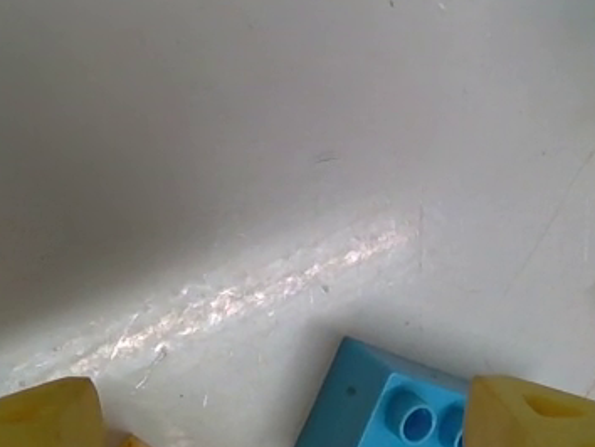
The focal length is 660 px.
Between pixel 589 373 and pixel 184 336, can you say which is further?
pixel 589 373

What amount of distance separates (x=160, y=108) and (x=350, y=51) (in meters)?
0.04

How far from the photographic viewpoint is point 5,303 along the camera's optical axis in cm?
12.0

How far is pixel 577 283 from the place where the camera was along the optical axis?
18.7 centimetres

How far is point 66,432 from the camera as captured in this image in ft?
0.27

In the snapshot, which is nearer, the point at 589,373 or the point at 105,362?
the point at 105,362

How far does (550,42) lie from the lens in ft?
0.54

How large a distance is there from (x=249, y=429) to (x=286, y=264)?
0.124 ft

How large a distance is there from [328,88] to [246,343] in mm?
57

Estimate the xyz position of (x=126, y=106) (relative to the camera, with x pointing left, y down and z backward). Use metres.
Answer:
(0.032, -0.022, -0.121)

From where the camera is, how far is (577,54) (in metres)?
0.17

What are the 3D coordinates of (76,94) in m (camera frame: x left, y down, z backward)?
(0.040, -0.023, -0.117)

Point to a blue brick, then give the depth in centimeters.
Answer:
[397, 444], 14.5 centimeters

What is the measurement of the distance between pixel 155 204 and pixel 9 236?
0.089 ft

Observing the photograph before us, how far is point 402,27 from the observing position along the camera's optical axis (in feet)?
0.47

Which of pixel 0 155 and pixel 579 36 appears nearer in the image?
pixel 0 155

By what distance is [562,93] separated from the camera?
170mm

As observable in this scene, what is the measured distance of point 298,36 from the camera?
134mm
